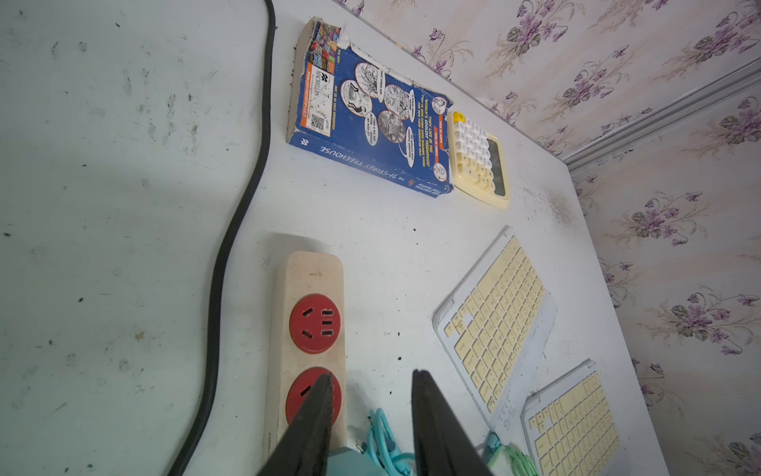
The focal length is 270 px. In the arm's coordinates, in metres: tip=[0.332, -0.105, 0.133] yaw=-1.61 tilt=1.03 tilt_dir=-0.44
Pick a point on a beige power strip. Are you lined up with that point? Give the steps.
Beige power strip: pixel (307, 348)
Going straight down, the gripper lands at: (295, 378)
Error right in the image ≈ 0.004 m
Error up in the image ≈ 0.016 m
Image right, in the arm's axes = (cos(yaw), sin(yaw)) = (cos(-1.61), sin(-1.61)) = (-0.039, -0.999)
Image up, in the arm's axes = (-sin(yaw), cos(yaw)) = (0.999, -0.039)
Move = error right · image right + error up · image up = 0.004 · (-0.039, -0.999) + 0.016 · (0.999, -0.039) = (0.016, -0.005) m
New position = tip + move = (0.332, -0.105) + (0.016, -0.005) = (0.348, -0.110) m
Length of the move = √(0.016² + (-0.005)²) = 0.017 m
Lined up (within 0.02 m)? 0.017 < 0.02, so yes
